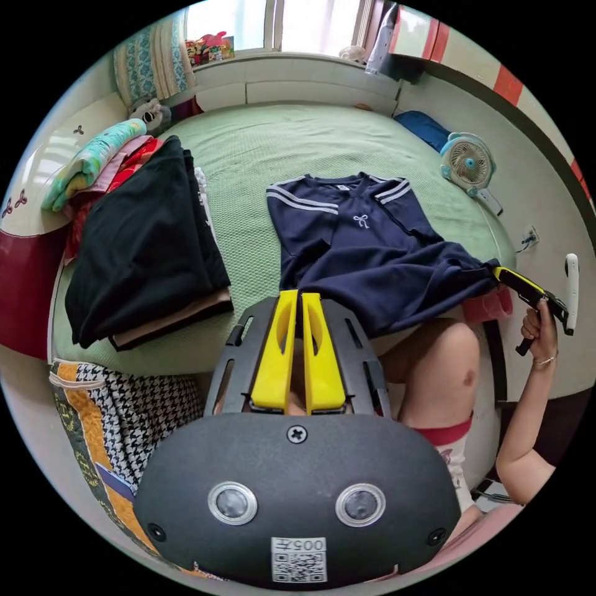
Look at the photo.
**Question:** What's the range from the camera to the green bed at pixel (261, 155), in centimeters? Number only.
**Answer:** 50.5

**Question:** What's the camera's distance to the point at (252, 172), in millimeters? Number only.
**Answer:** 469

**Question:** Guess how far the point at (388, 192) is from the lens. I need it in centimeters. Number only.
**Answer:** 45.5

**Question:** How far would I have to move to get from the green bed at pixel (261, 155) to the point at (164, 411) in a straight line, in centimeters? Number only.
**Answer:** 100.2

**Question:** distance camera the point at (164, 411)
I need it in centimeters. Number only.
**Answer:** 43.7

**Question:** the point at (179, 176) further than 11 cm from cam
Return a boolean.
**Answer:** true

